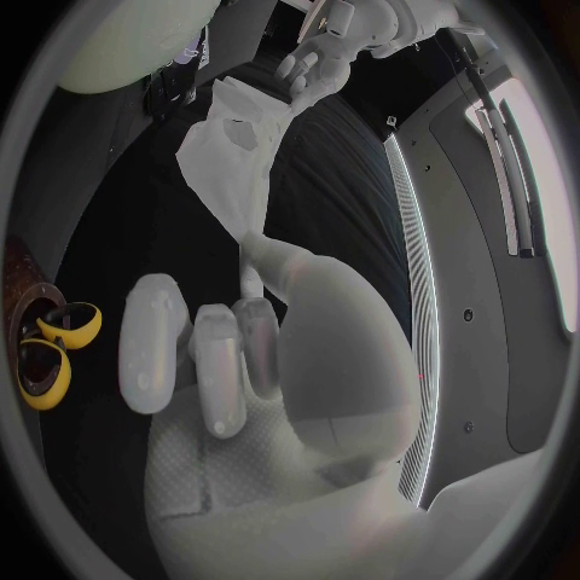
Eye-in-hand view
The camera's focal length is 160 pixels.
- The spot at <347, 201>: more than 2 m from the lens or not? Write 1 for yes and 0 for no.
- 0
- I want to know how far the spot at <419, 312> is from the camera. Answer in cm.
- approximately 103.3 cm
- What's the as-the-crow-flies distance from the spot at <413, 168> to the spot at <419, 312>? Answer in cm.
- approximately 133.0 cm
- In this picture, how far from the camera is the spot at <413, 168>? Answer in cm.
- approximately 130.8 cm
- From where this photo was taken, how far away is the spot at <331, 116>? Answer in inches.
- approximately 44.4 in
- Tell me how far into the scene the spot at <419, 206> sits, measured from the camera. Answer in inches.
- approximately 47.2 in
